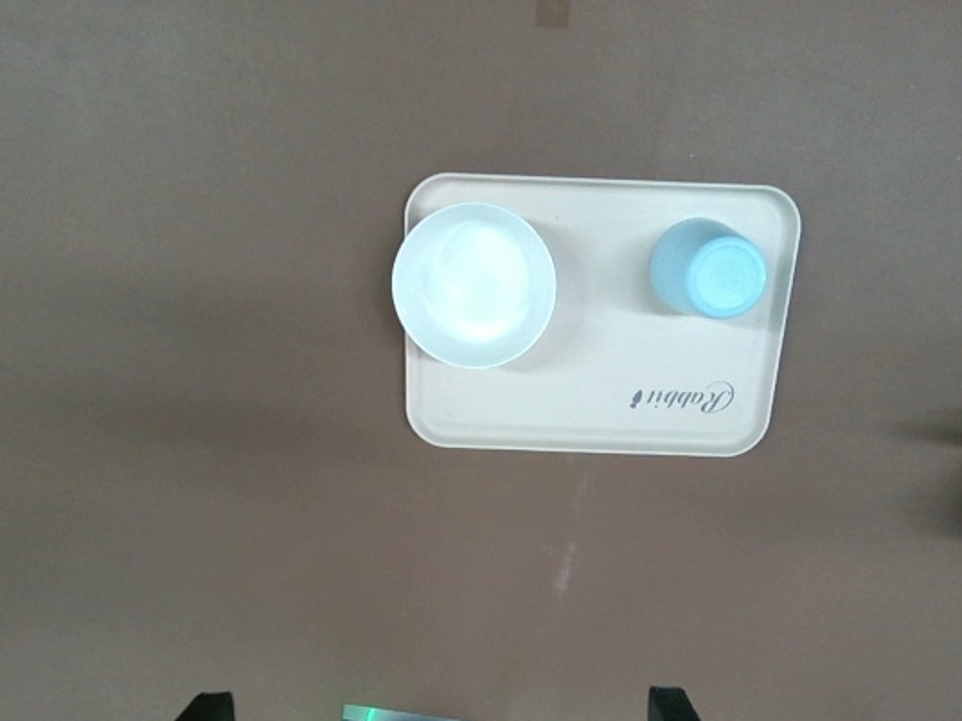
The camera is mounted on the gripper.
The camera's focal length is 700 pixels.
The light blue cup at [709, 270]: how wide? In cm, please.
6.3 centimeters
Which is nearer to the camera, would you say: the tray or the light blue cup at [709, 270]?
the light blue cup
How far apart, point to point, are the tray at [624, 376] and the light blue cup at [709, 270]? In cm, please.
13.6 centimeters
